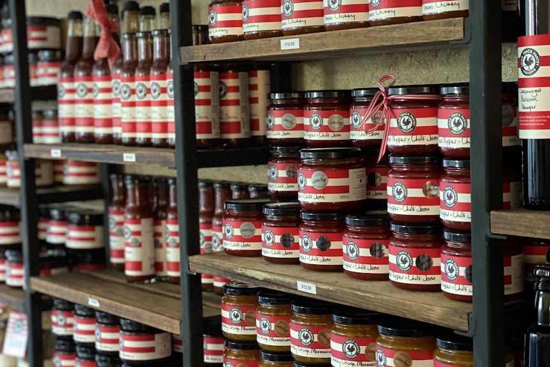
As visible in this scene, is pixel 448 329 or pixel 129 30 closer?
pixel 448 329

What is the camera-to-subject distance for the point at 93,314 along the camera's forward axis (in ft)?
8.30

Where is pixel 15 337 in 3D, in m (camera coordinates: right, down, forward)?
(-1.00, 0.59, 3.00)

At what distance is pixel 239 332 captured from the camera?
6.09ft

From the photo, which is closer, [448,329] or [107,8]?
[448,329]

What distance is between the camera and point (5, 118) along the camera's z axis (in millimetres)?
3090

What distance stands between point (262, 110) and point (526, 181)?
3.05ft

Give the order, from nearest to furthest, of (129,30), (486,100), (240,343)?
(486,100)
(240,343)
(129,30)

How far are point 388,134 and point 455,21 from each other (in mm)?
280

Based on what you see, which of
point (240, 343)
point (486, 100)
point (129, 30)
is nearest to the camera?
point (486, 100)

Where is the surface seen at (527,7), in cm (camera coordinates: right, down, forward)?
(40, -28, 124)

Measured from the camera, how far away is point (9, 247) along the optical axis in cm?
303

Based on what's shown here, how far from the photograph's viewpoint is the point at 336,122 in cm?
171

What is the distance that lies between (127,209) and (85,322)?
1.35 feet

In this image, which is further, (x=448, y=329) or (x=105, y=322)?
(x=105, y=322)

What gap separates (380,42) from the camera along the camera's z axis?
1403 mm

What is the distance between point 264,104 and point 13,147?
1476 millimetres

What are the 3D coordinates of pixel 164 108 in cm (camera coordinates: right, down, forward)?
(-30, -20, 211)

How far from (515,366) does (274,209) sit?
0.61m

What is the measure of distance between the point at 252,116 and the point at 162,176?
0.70 meters

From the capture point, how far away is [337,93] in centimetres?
170

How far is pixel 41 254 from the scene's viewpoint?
113 inches

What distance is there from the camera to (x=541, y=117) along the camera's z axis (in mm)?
1223
